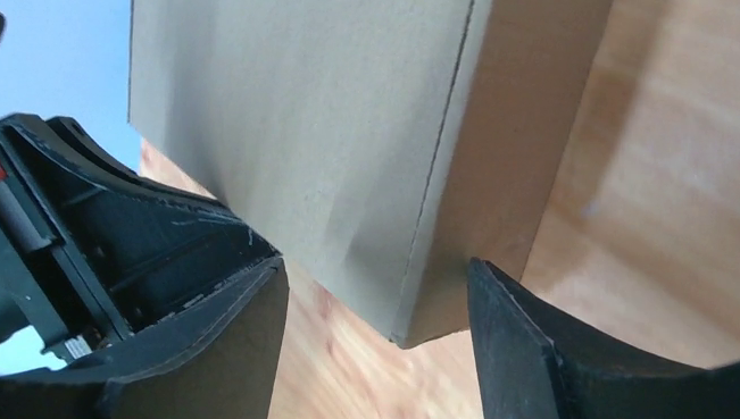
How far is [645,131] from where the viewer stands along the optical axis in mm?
145

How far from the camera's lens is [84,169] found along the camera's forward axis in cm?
19.2

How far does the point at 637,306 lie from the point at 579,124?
61 millimetres

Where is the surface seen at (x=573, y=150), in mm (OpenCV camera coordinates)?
(68, -20, 162)

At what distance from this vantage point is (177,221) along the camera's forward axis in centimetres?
21.1

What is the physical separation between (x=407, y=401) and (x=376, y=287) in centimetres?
11.2

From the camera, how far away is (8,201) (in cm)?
18.4

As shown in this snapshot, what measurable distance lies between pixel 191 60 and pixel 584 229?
186mm

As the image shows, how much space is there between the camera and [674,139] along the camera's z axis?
0.14 m

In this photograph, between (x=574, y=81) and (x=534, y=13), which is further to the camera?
(x=574, y=81)

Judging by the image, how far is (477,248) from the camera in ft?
0.49

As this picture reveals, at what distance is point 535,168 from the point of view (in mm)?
155

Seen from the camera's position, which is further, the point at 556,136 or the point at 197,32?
the point at 197,32

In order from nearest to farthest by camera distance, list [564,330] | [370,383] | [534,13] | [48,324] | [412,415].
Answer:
1. [564,330]
2. [534,13]
3. [48,324]
4. [412,415]
5. [370,383]

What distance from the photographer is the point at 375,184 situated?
14.4cm

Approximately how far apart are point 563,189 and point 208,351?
129 millimetres

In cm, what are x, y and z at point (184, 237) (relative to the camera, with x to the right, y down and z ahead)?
(-8.0, 1.2, 21.2)

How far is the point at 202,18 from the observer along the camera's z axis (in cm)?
21.6

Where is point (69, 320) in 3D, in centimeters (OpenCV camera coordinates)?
(-11.7, 4.4, 19.0)

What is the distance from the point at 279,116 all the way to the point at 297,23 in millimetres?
33

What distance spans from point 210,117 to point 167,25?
0.212 feet

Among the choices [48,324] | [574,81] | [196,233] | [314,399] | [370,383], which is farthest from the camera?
[314,399]

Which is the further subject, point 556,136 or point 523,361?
point 556,136
